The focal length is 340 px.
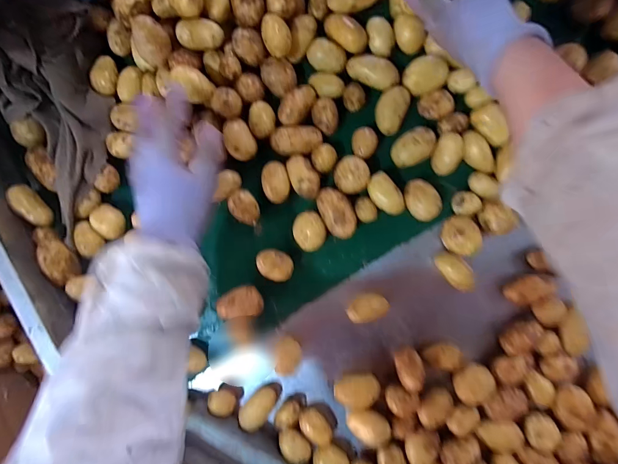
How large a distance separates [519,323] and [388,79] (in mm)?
339

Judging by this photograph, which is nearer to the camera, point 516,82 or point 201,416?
point 516,82

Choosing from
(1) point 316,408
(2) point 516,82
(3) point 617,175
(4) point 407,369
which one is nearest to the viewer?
(3) point 617,175

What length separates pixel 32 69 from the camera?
17.02 inches

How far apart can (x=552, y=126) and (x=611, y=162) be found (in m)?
0.047

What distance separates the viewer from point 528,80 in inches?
10.68

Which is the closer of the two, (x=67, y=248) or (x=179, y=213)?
(x=179, y=213)

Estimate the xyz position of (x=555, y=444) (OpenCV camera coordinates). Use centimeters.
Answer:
(29.7, 25.6, 41.5)

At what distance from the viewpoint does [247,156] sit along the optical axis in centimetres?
44.6

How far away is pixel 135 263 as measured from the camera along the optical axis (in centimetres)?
30.0

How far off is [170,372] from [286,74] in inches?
14.06

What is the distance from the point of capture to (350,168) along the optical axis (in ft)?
1.355

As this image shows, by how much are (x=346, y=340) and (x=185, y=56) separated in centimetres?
42.0

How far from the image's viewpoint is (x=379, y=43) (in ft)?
1.368

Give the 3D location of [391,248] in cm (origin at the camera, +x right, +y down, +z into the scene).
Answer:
(10.9, 2.1, 45.6)

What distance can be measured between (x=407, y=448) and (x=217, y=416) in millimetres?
256

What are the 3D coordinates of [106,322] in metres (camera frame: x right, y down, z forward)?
(-0.171, 0.077, 0.291)

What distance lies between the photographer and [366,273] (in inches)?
18.21

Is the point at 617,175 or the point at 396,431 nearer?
the point at 617,175

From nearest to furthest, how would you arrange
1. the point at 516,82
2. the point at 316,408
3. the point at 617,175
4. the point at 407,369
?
the point at 617,175 < the point at 516,82 < the point at 407,369 < the point at 316,408

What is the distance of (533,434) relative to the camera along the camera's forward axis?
1.391 feet

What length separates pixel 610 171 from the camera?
209 mm

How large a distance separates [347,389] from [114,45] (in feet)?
1.794
